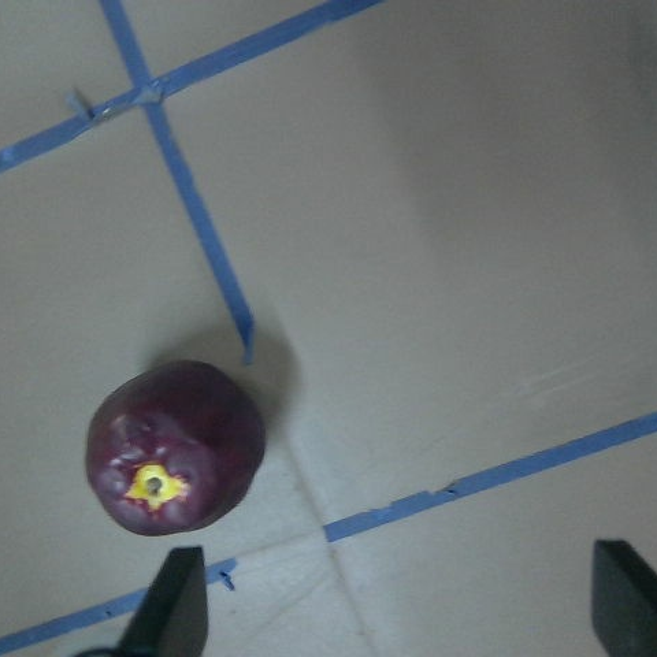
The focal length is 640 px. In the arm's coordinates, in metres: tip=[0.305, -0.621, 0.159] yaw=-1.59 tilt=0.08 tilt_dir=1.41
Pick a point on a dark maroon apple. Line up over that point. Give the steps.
Dark maroon apple: pixel (175, 441)
Going straight down, the gripper lands at: (398, 412)
Offset right in the image ≈ -0.089 m
Offset up in the image ≈ 0.004 m
Image right, in the arm's axes = (cos(yaw), sin(yaw)) = (cos(-1.59), sin(-1.59)) = (-0.019, -1.000)
Image up, in the arm's axes = (-sin(yaw), cos(yaw)) = (1.000, -0.019)
Move = offset right × image right + offset up × image up = -0.089 × (-0.019, -1.000) + 0.004 × (1.000, -0.019) = (0.006, 0.089) m
Target = tip + move = (0.305, -0.621) + (0.006, 0.089) = (0.311, -0.532) m
Length of the move = √(0.006² + 0.089²) = 0.089 m
Already lined up (within 0.02 m)? 0.089 ≥ 0.02, so no
